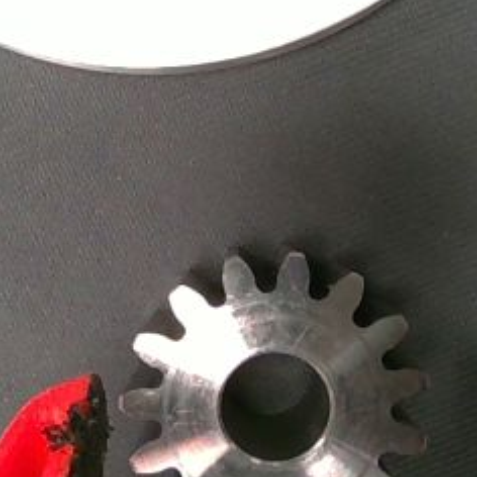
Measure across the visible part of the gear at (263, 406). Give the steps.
Real span: about 3.7 cm
Opposite edges: (122, 406), (393, 406)
Apparent span = 393 - 122 = 271 px
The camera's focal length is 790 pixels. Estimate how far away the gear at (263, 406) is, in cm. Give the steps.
Depth = focal length * real span / apparent span = 790 * 3.7 / 271 = 10.8 cm
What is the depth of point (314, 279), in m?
0.130
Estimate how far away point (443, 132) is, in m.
0.131
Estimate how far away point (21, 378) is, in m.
0.131
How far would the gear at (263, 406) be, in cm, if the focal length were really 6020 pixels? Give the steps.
Depth = focal length * real span / apparent span = 6020 * 3.7 / 271 = 82.2 cm
